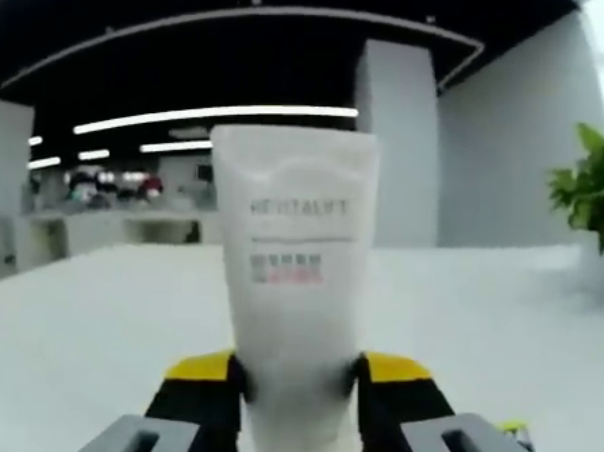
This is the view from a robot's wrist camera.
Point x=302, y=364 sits 9 cm from the camera.
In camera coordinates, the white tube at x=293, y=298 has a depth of 9 cm.
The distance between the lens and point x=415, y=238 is 258 cm.
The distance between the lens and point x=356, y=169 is 10 cm.
